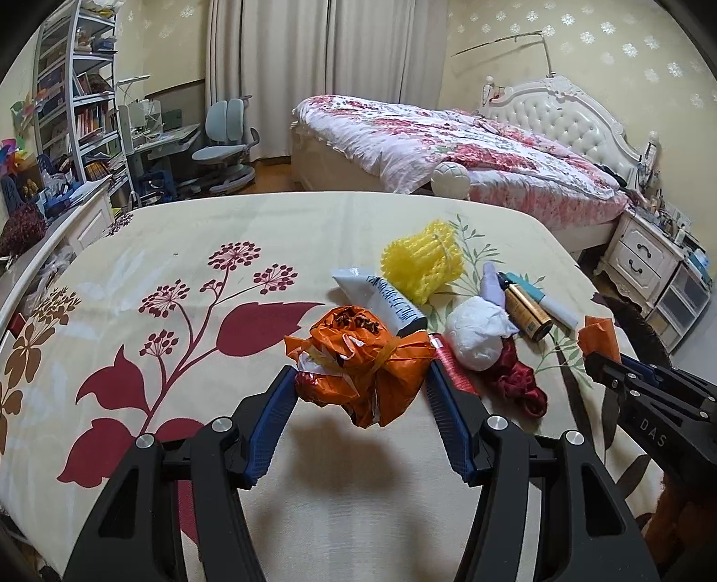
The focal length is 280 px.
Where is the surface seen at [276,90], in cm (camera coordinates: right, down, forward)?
(-77.0, -189.5, 206.8)

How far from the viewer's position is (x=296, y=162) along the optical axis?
6.538ft

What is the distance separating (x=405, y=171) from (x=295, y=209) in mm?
393

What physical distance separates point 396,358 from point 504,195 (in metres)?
0.776

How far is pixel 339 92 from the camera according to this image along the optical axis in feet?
7.534

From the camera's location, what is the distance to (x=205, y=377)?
162 millimetres

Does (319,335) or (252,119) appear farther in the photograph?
(252,119)

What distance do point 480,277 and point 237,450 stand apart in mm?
256

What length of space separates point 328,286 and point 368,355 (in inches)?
5.56

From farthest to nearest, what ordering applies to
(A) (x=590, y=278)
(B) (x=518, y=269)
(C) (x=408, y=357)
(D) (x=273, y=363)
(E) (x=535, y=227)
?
(A) (x=590, y=278) > (E) (x=535, y=227) > (B) (x=518, y=269) > (D) (x=273, y=363) > (C) (x=408, y=357)

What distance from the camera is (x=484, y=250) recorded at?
30.2cm

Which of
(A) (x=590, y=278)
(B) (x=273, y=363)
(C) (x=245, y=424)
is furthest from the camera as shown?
(A) (x=590, y=278)

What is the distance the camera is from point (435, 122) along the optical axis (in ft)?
3.946

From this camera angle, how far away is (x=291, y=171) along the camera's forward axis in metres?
2.252

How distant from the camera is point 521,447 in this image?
0.057 meters

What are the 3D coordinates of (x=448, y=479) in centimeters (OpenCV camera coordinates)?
(4.9, 10.2, 12.2)

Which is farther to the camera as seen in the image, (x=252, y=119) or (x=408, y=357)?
(x=252, y=119)

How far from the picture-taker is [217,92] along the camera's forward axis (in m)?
1.832

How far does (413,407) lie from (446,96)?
3616 mm

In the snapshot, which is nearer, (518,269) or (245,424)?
(245,424)

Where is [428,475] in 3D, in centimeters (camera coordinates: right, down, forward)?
(3.8, 9.9, 12.4)

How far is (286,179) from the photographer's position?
2.221m

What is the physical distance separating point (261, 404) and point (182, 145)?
2.105 meters
